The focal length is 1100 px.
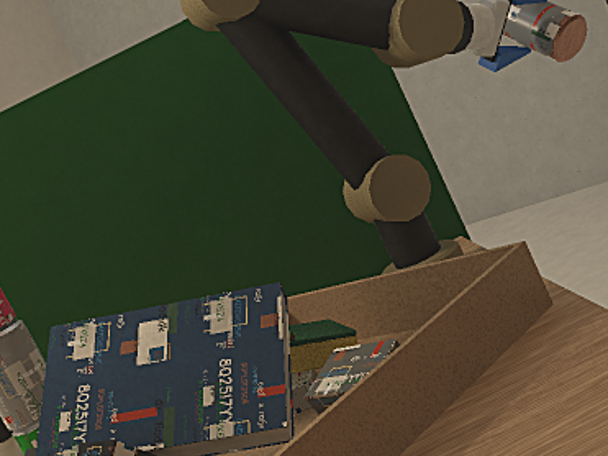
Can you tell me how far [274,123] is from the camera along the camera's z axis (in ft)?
5.193

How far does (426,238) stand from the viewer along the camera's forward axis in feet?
4.710

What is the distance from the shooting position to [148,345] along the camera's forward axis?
1064mm

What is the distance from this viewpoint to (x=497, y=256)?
115.6 centimetres

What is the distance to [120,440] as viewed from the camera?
0.998 m

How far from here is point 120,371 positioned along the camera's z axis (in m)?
1.051

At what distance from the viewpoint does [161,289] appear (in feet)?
5.227

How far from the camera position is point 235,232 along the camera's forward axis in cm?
159.5

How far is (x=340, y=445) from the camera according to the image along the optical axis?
0.910 meters
